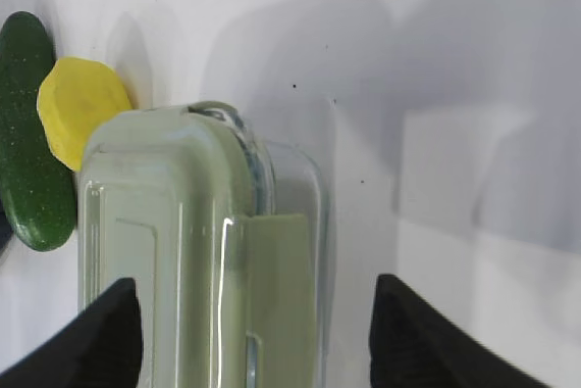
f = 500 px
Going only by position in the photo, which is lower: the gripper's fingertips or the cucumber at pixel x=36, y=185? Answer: the gripper's fingertips
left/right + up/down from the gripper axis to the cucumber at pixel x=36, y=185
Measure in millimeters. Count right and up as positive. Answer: [-138, -51]
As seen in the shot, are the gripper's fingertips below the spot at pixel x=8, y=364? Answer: no
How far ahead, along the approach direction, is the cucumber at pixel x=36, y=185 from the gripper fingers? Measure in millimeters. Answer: 210
